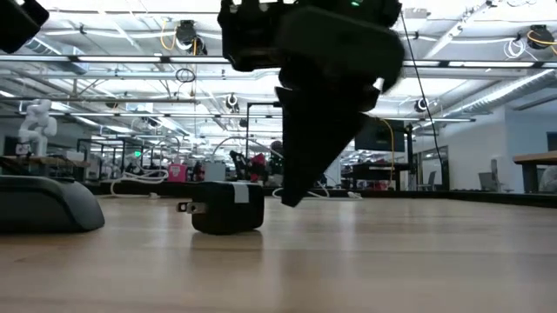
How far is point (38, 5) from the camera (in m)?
0.279
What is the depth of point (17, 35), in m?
0.275
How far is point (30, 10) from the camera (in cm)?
27.8
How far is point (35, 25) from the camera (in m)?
0.277
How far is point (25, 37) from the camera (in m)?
0.276
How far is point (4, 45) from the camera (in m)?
0.263
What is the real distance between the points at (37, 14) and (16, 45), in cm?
3.7
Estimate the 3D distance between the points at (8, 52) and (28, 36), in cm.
2.4
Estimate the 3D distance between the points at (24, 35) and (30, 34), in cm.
0.6
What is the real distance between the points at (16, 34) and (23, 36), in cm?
0.8
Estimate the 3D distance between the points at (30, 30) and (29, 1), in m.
0.028
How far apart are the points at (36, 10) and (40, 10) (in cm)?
0.3
